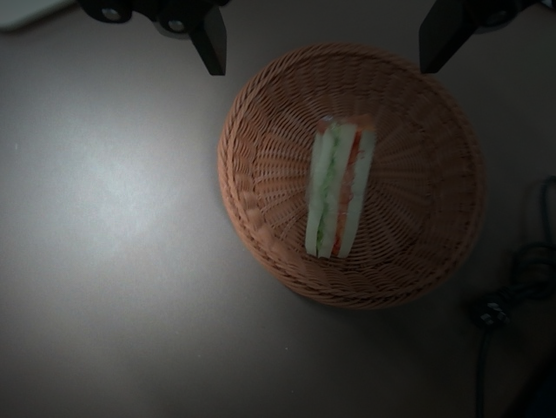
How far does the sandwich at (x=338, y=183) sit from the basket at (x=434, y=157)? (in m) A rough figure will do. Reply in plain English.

Taking depth into account, the basket at (x=434, y=157) and the sandwich at (x=338, y=183) are 0.17 metres apart.

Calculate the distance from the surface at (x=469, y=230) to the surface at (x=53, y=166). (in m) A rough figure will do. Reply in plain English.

The actual distance between the surface at (x=469, y=230) and the surface at (x=53, y=166) is close to 0.45 metres.

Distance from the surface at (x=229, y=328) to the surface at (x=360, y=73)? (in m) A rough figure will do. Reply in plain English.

Going straight from the surface at (x=360, y=73) to the surface at (x=229, y=328) covers 0.33 metres.

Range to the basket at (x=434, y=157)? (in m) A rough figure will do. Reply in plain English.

Relative to the camera, the basket at (x=434, y=157) sits at a depth of 0.40 metres.

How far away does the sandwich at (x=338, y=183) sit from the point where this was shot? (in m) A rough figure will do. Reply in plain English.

Looking through the camera, the sandwich at (x=338, y=183) is about 0.30 metres away.

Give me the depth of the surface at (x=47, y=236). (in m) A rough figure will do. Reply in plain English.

The estimated depth of the surface at (x=47, y=236) from the camera is 0.36 metres.

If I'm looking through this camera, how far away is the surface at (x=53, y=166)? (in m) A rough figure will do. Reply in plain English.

The depth of the surface at (x=53, y=166) is 0.37 metres.

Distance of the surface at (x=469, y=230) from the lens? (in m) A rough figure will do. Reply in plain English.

Measured from the camera, the surface at (x=469, y=230) is 0.35 metres away.

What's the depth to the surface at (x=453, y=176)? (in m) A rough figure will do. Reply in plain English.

The surface at (x=453, y=176) has a depth from the camera of 0.39 metres.

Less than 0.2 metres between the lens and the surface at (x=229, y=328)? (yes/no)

no

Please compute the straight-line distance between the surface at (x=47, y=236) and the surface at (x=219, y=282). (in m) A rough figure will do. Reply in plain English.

The real-world distance between the surface at (x=47, y=236) and the surface at (x=219, y=282) is approximately 0.19 metres.

